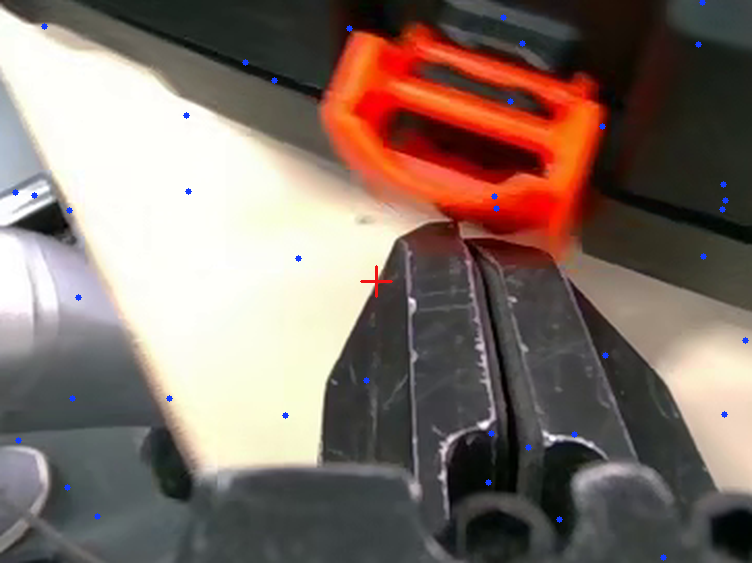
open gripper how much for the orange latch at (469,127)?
0.7 in
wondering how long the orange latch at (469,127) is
1.1 in
